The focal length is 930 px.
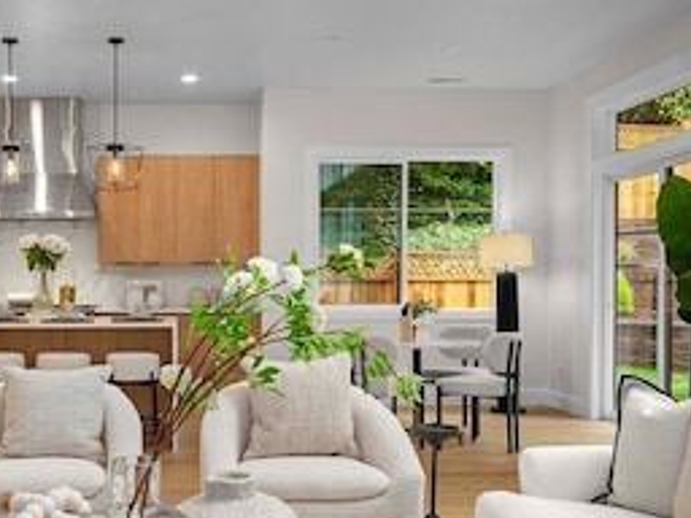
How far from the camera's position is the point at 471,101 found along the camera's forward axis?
9.15 m

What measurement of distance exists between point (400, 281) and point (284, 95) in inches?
81.8

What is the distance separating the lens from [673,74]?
705 cm

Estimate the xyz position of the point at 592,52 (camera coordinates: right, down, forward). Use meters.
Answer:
(1.82, -1.58, 7.85)

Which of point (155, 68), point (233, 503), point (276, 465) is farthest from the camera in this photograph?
point (155, 68)

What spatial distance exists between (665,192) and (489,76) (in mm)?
3084

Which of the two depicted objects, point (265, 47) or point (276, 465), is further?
point (265, 47)

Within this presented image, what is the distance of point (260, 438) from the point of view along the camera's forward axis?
3747mm

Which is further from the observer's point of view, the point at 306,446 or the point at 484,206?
the point at 484,206

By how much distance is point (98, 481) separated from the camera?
3.37 meters

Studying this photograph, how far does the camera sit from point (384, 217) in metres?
9.15

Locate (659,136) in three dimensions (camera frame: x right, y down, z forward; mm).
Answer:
(2224, -890, 7579)

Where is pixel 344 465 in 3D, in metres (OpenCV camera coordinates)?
(-0.02, 0.78, 3.60)

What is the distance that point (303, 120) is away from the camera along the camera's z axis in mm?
8703

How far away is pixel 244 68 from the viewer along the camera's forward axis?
25.5 ft

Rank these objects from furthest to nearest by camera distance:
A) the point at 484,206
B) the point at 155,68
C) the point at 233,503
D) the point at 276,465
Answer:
the point at 484,206 → the point at 155,68 → the point at 276,465 → the point at 233,503

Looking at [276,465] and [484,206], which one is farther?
[484,206]

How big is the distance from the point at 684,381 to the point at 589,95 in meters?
2.46

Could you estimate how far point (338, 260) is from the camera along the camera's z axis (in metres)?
1.78

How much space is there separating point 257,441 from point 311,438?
215mm

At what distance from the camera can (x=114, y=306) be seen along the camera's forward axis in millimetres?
8967

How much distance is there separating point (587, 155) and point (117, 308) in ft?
14.4

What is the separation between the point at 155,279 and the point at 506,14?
4.15 metres
